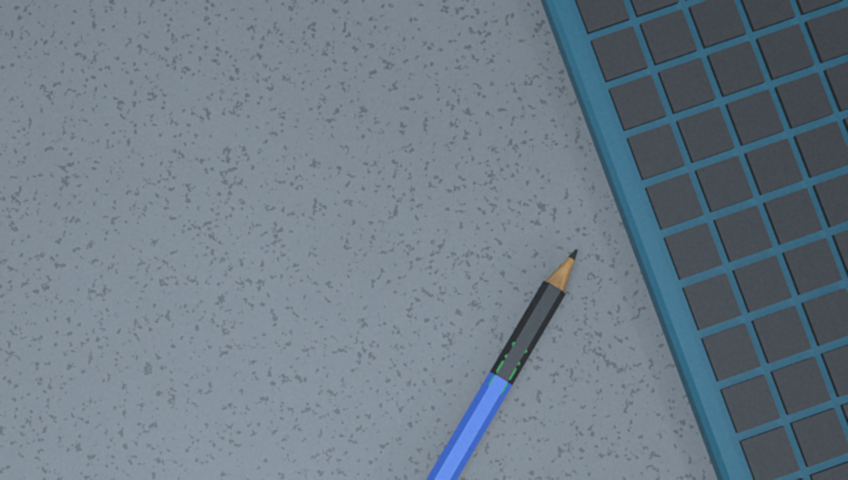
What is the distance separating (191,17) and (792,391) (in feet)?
0.847

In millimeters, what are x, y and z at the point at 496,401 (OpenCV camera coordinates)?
(26, 58, 454)

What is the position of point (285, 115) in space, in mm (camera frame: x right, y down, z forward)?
(-52, -46, 475)

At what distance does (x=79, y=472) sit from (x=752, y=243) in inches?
10.04

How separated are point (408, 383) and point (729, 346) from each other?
4.53 inches

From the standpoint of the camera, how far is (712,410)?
44.8 centimetres

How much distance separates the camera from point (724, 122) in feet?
1.499

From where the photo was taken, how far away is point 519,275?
468mm

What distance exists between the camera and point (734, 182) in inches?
17.89

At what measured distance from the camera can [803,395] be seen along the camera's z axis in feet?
1.462

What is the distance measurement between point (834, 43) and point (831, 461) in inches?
5.88

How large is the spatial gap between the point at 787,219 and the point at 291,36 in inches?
7.62

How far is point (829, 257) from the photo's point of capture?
451 millimetres

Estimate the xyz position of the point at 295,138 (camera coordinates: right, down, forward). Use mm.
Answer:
(-48, -38, 474)

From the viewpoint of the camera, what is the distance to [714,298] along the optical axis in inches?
17.70

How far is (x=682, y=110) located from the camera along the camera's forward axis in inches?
18.07

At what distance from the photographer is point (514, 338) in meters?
0.458

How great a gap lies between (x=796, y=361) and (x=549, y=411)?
3.51 inches
